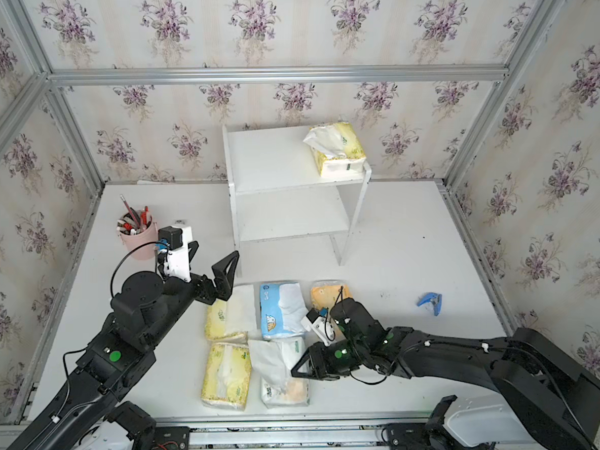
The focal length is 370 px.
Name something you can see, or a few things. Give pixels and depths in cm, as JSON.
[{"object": "yellow tissue pack", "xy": [227, 375], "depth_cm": 79.0}, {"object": "yellow tissue pack", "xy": [337, 150], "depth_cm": 76.9}, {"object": "red pencil", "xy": [135, 216], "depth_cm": 99.6}, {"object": "white wire shelf", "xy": [278, 192], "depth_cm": 76.2}]
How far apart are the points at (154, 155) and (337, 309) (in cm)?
76.5
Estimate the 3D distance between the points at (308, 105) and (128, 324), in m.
0.80
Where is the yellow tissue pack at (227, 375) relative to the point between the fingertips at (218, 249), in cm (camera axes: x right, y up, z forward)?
0.9, -27.8, 9.6
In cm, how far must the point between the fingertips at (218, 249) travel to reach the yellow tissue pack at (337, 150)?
32.0
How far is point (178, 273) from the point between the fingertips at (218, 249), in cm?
10.6
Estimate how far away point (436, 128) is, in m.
1.11
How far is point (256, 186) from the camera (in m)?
0.76
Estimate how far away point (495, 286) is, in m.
1.04
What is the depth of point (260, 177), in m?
0.77
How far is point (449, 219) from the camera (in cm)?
114.7
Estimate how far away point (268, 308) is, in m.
0.89
